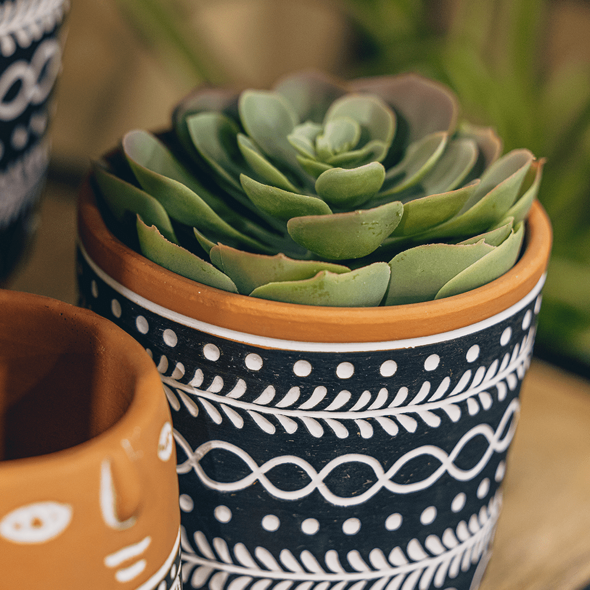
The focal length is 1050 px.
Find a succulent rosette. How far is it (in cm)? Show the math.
Location: (324, 192)
Edges: (97, 182), (533, 199)
Size in pixels = √((533 - 97)² + (199 - 182)²) = 436 px
Physical size ≈ 11.7 cm
Distance = focal length · physical size / size in pixels = 1050 · 11.7 / 436 = 28.2 cm
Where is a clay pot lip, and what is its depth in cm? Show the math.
Location: (311, 315)
Edges: (88, 255), (517, 301)
Size in pixels = √((517 - 88)² + (301 - 255)²) = 431 px
Physical size ≈ 10.4 cm
Distance = focal length · physical size / size in pixels = 1050 · 10.4 / 431 = 25.3 cm
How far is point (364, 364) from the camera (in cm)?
25.0
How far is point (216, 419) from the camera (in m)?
0.26
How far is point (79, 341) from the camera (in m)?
0.25
